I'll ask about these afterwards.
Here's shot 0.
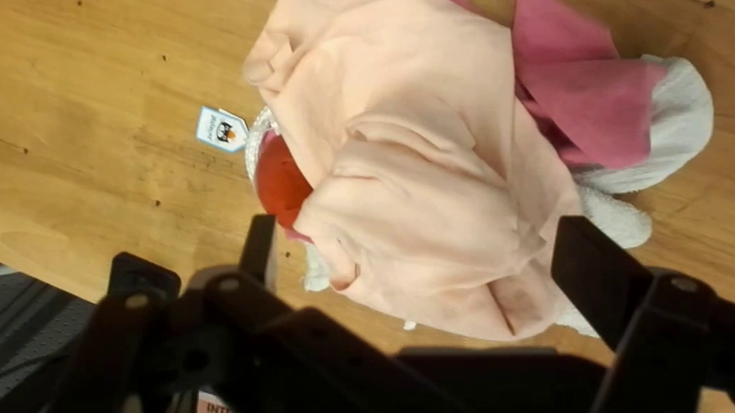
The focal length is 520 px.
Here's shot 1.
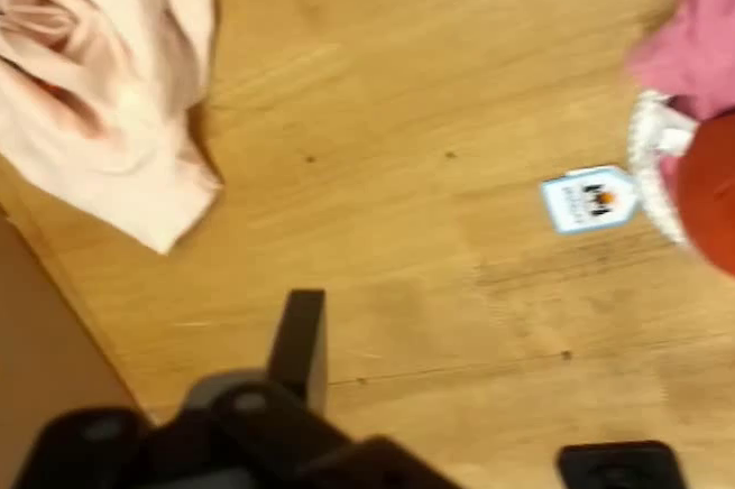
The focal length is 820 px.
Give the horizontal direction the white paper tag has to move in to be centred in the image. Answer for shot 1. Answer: left
